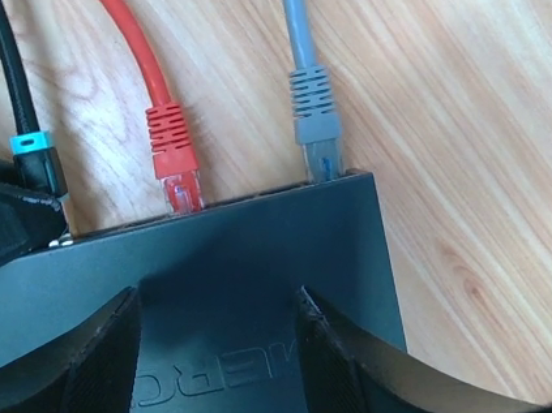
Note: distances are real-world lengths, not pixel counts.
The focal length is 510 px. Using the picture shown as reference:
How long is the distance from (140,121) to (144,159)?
0.013 m

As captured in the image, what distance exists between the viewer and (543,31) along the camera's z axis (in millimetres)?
170

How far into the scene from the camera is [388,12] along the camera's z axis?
167 mm

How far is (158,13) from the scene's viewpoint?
0.162 meters

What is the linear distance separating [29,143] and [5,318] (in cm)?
5.4

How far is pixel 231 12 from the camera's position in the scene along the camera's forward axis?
163mm

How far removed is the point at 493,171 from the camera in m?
0.175

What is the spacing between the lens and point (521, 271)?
18.1 centimetres

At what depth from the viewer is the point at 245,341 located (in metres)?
0.152

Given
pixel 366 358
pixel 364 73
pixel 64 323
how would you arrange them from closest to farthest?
pixel 366 358
pixel 64 323
pixel 364 73

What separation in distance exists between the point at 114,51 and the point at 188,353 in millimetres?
100

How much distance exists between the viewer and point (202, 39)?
16.4cm

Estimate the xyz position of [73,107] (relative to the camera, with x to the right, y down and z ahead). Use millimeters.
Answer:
(-67, -33, 163)

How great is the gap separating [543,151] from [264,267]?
10.1 cm

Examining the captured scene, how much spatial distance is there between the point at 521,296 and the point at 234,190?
10.6 centimetres

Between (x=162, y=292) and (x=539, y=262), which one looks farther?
(x=539, y=262)

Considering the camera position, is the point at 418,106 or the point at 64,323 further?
the point at 418,106

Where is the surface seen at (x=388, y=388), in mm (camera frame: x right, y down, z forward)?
(16, 27, 75)

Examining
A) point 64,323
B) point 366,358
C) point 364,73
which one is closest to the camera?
point 366,358

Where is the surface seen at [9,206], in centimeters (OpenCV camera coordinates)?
(-7.5, 0.0, 13.6)

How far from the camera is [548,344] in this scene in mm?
185

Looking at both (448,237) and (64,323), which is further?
(448,237)

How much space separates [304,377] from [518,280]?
91 mm
